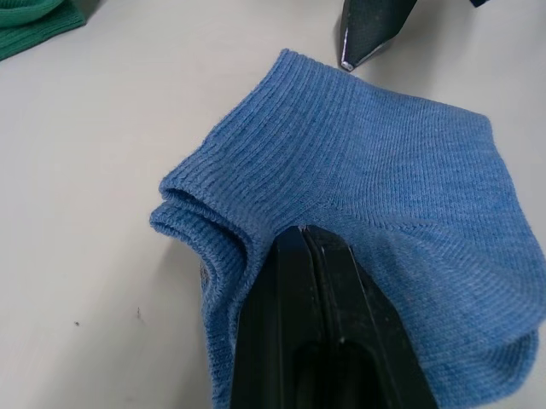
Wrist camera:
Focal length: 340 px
Between point <414, 194> and point <346, 339>, the lens is nearest to point <346, 339>.
The camera sees point <351, 253> at a depth of 0.072 metres.
Between point <450, 247> and point <346, 339>, the distance is 0.048 metres.
The camera depth at point <368, 166> is 0.116 metres.
Measured from the camera, point <450, 247> is 0.088 metres away.
The camera depth at point <423, 271> is 0.081 metres.
Point <384, 350> lies at roughly 0.055 metres from the camera.
